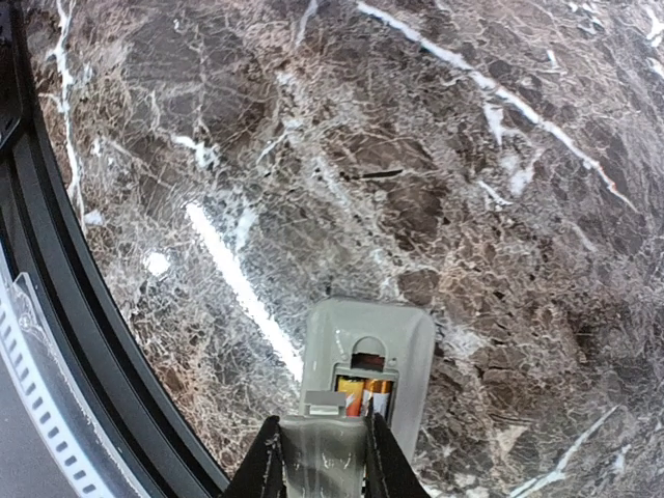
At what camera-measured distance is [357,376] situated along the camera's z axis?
0.403ft

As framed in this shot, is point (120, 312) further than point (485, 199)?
Yes

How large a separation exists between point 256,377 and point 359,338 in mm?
56

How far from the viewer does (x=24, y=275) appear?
6.75 inches

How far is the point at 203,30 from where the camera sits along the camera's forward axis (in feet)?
0.541

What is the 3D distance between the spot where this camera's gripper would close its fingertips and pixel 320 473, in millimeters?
25

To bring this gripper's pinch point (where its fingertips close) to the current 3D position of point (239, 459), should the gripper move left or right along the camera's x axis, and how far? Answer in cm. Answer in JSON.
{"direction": "left", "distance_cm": 4.1}

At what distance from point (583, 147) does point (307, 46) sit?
143 millimetres

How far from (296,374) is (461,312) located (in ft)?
0.245

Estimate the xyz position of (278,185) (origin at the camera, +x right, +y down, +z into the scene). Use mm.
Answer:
(-19, -28, 153)

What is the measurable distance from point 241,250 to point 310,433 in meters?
0.093

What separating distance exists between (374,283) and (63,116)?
217mm

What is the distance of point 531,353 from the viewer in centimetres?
13.3

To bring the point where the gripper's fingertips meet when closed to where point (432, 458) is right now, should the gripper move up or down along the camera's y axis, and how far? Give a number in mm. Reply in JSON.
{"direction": "down", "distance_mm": 42}

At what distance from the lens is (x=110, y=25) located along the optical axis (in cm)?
17.8

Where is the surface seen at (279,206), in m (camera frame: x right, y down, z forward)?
(-0.019, -0.019, 0.152)

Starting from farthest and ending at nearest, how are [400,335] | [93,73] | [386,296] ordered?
[93,73]
[386,296]
[400,335]

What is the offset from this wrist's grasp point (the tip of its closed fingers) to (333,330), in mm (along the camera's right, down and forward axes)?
(4, -23, 32)

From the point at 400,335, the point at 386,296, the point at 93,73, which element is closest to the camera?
the point at 400,335

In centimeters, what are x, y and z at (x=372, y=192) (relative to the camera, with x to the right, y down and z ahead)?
(2.1, -2.4, 14.7)

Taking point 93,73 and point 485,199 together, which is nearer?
point 485,199

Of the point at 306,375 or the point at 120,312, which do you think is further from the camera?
the point at 120,312

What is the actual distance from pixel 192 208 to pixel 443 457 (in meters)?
0.163

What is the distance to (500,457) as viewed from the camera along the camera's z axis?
131 mm

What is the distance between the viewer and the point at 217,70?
0.161m

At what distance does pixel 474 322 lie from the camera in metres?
0.138

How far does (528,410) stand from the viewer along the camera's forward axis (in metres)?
0.131
